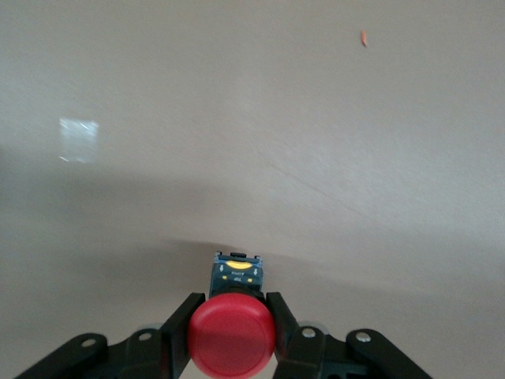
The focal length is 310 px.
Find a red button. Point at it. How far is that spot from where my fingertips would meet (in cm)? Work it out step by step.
Where the fingertips would meet: pixel (235, 308), depth ≈ 16.4 cm
Red button: pixel (232, 327), depth ≈ 12.5 cm
Forward = object depth - fingertip depth = 12.5 - 16.4 = -3.9 cm
Right of the fingertips ≈ 0.1 cm
Down from the fingertips ≈ -0.7 cm
Total distance = √(forward² + right² + down²) = √((-3.9)² + 0.1² + (-0.7)²) = 4.0 cm
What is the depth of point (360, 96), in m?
0.24
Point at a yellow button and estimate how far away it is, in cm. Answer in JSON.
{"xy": [235, 264], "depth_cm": 16.4}
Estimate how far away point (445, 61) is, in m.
0.24
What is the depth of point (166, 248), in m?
0.23
